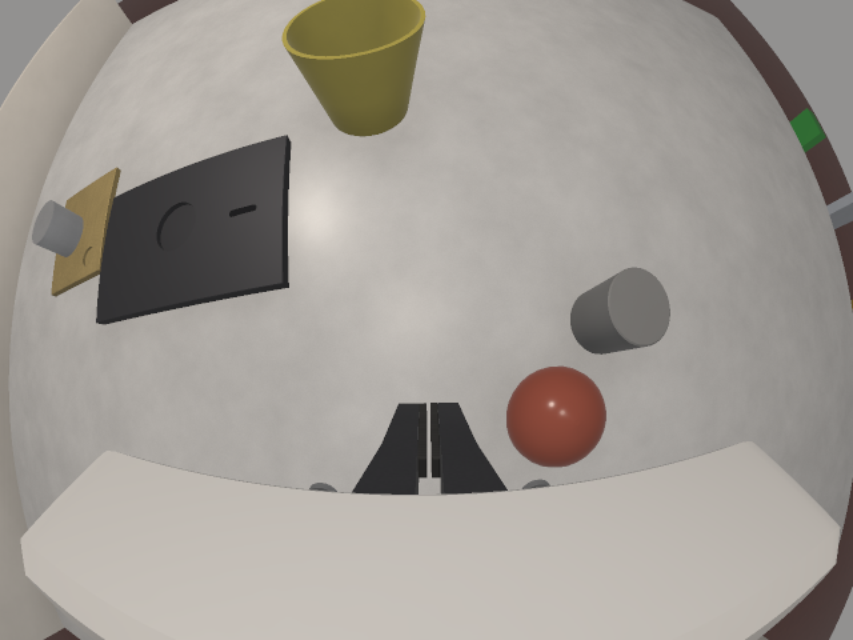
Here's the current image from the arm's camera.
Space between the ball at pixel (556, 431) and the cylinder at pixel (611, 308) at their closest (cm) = 2.3
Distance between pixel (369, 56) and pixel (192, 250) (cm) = 18.0
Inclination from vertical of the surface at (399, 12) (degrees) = 9
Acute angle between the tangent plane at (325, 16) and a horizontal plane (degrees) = 81
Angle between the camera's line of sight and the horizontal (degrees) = 80
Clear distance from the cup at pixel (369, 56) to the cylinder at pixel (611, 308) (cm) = 17.7
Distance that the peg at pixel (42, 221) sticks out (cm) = 4.5
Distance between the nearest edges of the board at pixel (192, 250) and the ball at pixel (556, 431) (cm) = 15.5
